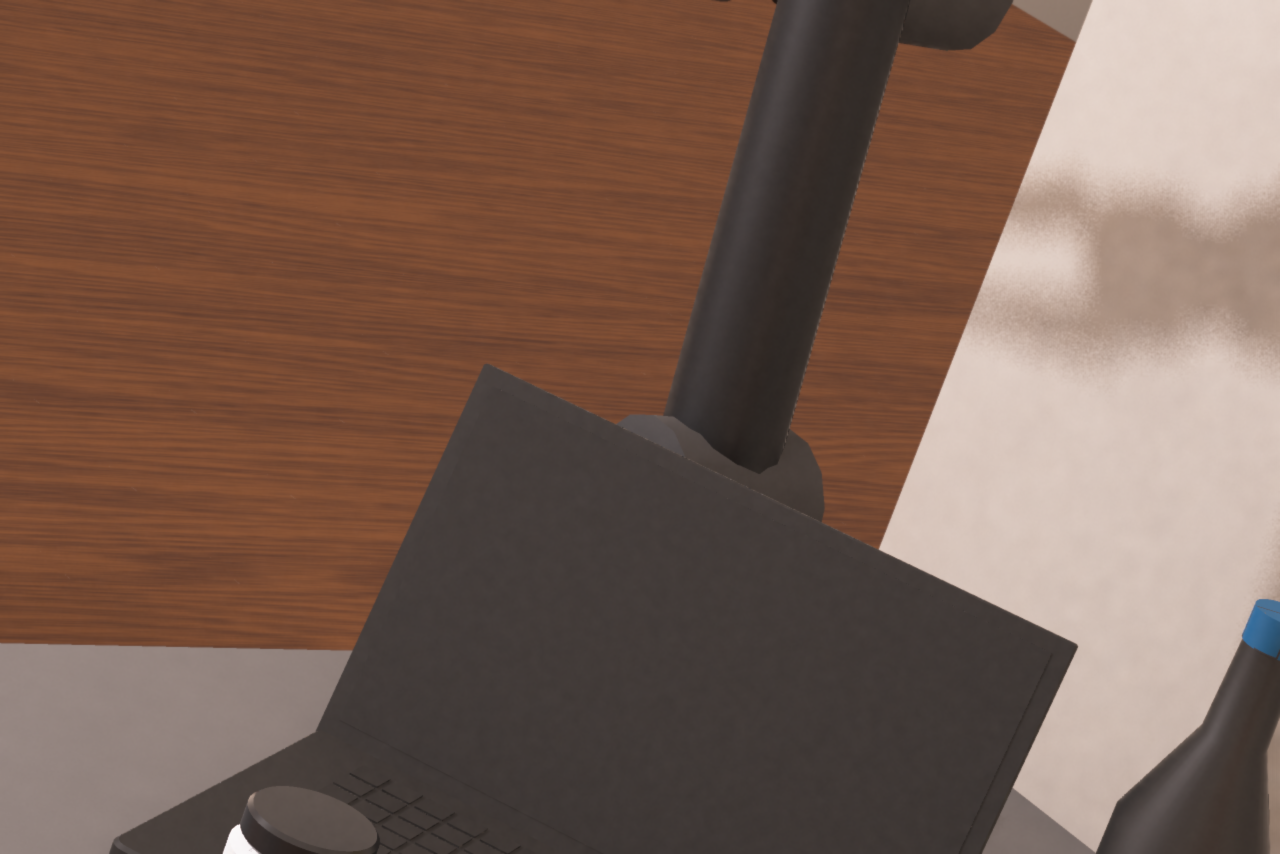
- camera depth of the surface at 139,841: 2.08 m.
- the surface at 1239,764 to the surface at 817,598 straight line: 0.27 m.
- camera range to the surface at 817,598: 2.21 m.
